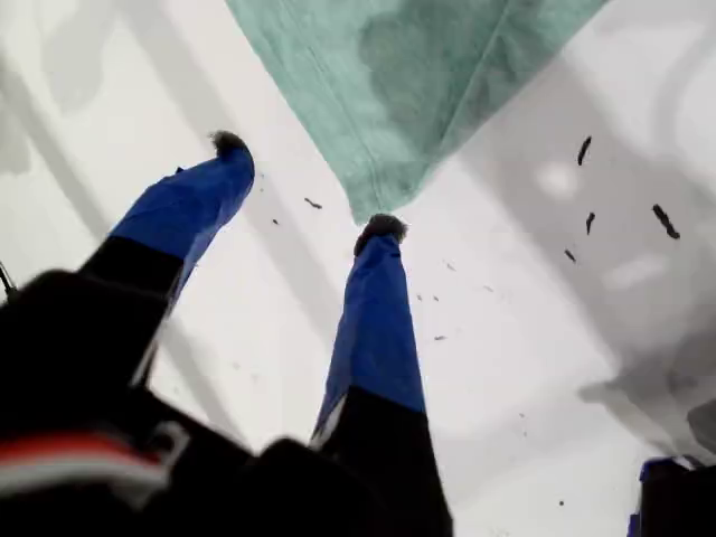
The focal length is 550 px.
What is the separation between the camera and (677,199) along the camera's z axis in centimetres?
20.1

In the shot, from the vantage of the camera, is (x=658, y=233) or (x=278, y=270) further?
(x=278, y=270)

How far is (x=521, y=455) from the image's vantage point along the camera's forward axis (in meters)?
0.300

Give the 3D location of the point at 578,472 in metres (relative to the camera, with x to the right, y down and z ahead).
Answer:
(0.116, 0.105, 0.286)

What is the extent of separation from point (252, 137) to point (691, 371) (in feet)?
0.761

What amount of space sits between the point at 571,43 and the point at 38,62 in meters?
0.317

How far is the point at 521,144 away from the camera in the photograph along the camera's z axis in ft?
0.724

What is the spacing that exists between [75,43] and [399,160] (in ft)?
0.698

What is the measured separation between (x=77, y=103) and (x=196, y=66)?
4.20 inches

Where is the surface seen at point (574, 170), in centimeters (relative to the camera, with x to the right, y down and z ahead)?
(8.6, -3.9, 21.5)

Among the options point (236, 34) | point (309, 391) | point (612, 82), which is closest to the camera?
point (612, 82)

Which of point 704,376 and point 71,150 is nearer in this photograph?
point 704,376

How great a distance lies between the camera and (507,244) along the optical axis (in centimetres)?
24.5

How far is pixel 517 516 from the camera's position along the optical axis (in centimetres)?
32.4

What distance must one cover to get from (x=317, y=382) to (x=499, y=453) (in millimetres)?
118

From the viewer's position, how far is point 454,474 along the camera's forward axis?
13.13 inches

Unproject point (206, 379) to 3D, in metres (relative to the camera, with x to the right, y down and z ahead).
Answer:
(-0.112, 0.084, 0.416)

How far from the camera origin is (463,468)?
1.073 ft

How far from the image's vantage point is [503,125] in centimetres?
22.1

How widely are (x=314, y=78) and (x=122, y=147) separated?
6.01 inches

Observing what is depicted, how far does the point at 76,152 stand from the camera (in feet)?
1.204

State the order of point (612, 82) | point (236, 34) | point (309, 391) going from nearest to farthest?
point (612, 82) < point (236, 34) < point (309, 391)
